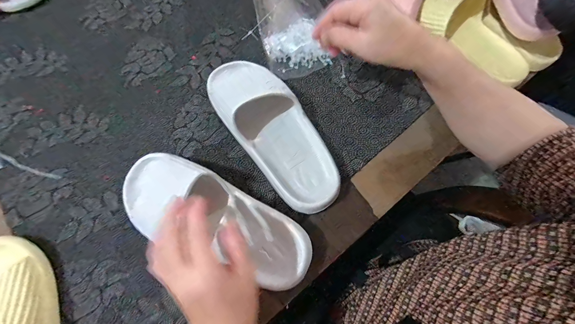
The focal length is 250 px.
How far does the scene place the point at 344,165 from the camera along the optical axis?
368 mm

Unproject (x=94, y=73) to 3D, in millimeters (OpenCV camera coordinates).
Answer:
(-336, -154, 439)

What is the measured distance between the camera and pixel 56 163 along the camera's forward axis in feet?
1.270

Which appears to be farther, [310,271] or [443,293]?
[310,271]

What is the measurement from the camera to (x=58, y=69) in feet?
1.464

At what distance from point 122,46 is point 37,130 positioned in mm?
197

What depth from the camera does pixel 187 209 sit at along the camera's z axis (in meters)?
0.238

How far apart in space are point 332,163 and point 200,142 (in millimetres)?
202

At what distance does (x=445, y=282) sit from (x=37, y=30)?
0.763m

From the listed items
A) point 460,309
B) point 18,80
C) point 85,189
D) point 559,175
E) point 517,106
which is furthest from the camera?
point 18,80

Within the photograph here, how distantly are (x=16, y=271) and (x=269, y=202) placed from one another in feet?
1.036

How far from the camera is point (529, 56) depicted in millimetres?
386

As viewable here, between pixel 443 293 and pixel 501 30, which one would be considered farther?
pixel 501 30

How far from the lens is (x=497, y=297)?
0.202 m

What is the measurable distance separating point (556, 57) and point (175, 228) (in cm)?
57.6

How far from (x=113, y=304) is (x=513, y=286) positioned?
43.3cm

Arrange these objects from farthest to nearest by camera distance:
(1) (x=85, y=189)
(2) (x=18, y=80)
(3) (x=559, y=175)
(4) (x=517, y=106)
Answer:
(2) (x=18, y=80) → (1) (x=85, y=189) → (4) (x=517, y=106) → (3) (x=559, y=175)

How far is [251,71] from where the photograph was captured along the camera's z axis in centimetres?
37.7

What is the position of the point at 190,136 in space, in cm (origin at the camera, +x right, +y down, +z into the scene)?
(-15.1, -3.9, 39.2)

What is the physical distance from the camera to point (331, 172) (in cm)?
34.1

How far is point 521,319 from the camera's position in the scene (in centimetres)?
18.2

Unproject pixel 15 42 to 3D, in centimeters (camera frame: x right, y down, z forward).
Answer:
(-50.1, -22.0, 46.4)
